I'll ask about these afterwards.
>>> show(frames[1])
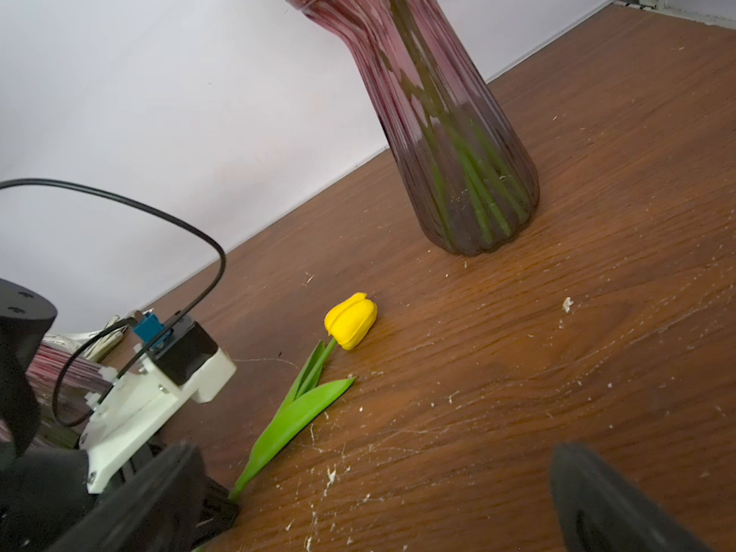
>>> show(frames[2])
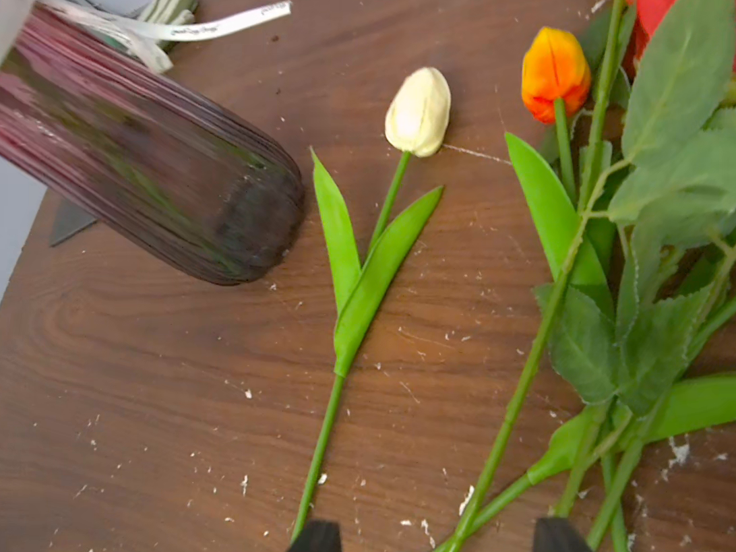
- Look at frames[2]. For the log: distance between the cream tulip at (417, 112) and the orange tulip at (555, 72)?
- ~3.1 inches
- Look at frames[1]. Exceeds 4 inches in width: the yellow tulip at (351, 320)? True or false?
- false
